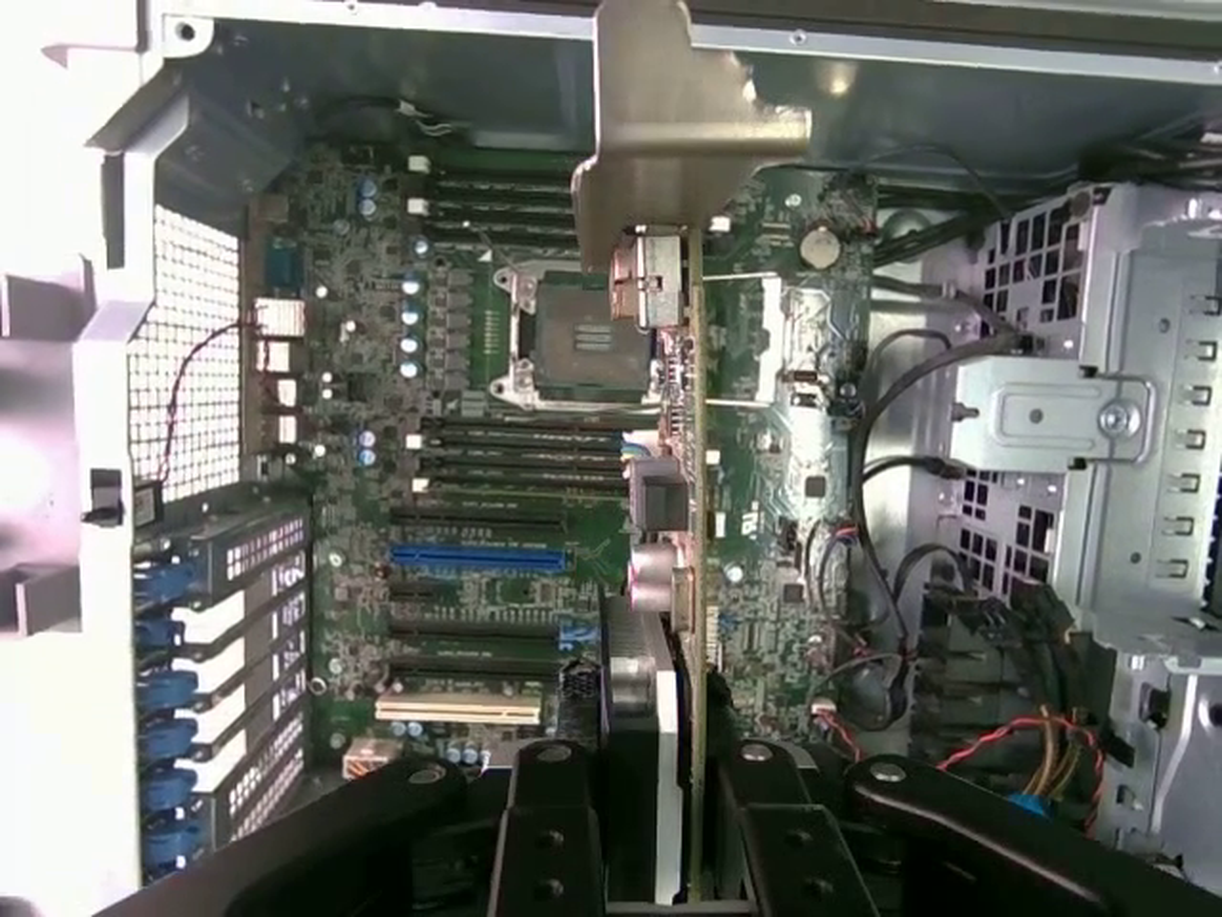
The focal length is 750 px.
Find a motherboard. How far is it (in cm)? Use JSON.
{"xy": [478, 411], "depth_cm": 38.8}
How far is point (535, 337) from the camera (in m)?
0.38
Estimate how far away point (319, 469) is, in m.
0.39
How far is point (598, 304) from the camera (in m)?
0.38
